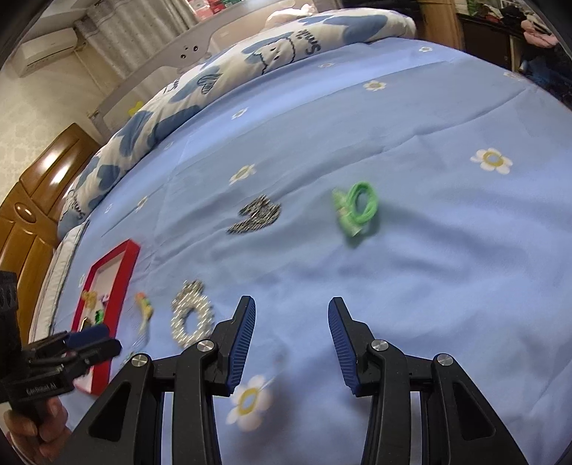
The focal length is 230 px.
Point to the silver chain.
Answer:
[256,215]

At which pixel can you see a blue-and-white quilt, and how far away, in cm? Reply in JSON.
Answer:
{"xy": [247, 67], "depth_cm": 65.6}

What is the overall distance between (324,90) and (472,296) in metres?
0.477

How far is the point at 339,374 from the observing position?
0.120 metres

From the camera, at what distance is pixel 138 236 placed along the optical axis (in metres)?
0.395

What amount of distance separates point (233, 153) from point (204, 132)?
0.856ft

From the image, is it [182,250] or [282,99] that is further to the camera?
[282,99]

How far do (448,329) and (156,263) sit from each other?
361mm

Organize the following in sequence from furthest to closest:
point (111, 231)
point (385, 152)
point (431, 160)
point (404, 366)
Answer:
point (111, 231)
point (385, 152)
point (431, 160)
point (404, 366)

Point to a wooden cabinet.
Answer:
(24,197)

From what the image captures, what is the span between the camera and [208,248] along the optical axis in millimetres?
271

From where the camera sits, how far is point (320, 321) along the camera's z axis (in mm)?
157

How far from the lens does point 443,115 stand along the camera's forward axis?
23.5cm

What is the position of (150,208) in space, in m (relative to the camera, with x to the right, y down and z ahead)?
(-0.296, -0.055, 0.437)

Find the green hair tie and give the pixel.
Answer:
(358, 208)

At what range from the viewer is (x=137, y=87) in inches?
44.69

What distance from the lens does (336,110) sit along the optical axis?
349mm

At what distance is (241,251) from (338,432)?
0.194m

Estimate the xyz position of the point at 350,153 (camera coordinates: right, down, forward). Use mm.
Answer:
(79, -97, 261)

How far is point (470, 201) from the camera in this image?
152 millimetres

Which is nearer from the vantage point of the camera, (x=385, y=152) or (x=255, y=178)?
(x=385, y=152)
